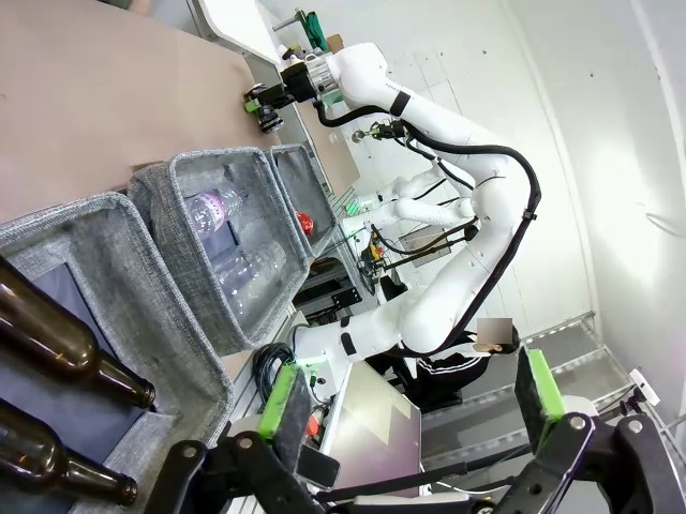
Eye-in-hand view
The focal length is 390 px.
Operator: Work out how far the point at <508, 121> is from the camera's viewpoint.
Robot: Around 2.91 meters
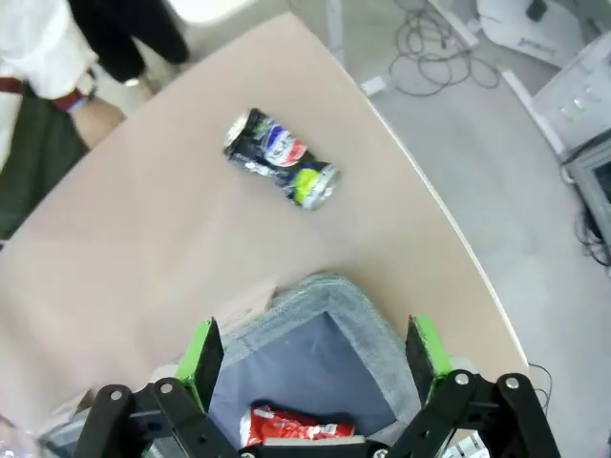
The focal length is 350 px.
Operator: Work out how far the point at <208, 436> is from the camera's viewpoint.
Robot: Around 0.08 meters
